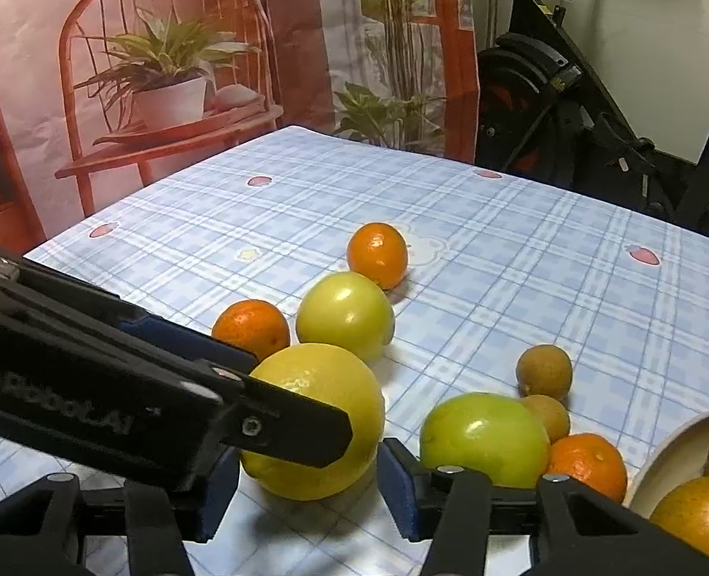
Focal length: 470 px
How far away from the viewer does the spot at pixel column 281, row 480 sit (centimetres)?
14.9 centimetres
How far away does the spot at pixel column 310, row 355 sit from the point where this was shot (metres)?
0.163 metres
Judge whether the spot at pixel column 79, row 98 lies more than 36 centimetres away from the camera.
Yes
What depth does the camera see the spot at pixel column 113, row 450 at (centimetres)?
7.5 centimetres
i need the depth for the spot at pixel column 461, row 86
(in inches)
42.3 inches
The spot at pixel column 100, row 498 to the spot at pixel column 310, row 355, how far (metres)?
0.093 metres
